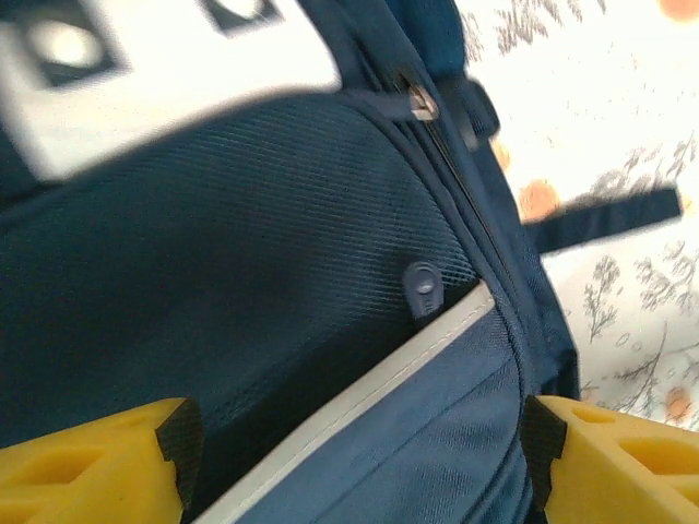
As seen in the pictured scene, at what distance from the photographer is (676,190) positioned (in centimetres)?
28.2

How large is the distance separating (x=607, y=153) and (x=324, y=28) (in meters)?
0.209

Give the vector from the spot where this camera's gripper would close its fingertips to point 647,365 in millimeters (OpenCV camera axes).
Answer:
(192, 33, 183)

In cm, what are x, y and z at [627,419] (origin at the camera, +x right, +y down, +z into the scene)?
(5.0, 2.9, 7.7)

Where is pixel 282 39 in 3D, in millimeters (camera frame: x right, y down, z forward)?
(-27, -85, 161)

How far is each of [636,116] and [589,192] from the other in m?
0.063

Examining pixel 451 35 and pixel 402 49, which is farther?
pixel 451 35

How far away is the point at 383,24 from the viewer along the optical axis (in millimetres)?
178

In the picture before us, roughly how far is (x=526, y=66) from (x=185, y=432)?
0.284 metres

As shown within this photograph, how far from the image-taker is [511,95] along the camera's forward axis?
0.268m

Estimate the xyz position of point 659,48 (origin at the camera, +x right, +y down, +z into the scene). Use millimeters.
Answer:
(205, -144, 282)

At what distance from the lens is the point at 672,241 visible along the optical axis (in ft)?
0.922

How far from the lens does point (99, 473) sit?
0.062m

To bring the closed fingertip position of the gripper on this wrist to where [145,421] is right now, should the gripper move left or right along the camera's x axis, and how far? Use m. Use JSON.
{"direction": "left", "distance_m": 0.040}

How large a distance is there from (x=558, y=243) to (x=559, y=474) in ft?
0.723

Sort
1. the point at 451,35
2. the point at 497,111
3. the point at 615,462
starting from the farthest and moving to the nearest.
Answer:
the point at 497,111 > the point at 451,35 > the point at 615,462

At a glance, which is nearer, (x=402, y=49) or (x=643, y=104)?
(x=402, y=49)

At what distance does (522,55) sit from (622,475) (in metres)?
0.275

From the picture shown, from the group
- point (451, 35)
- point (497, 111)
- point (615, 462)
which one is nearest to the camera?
point (615, 462)

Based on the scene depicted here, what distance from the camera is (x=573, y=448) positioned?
0.072m

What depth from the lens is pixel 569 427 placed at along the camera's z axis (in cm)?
7.4

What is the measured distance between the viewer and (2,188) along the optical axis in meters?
0.130

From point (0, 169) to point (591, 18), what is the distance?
1.085 feet

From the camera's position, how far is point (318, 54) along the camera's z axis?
165mm

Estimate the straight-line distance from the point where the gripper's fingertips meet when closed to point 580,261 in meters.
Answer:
0.232

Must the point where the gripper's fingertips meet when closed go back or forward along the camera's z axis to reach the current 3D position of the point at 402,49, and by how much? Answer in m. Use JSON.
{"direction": "forward", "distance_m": 0.084}

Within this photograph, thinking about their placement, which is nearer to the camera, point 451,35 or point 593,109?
point 451,35
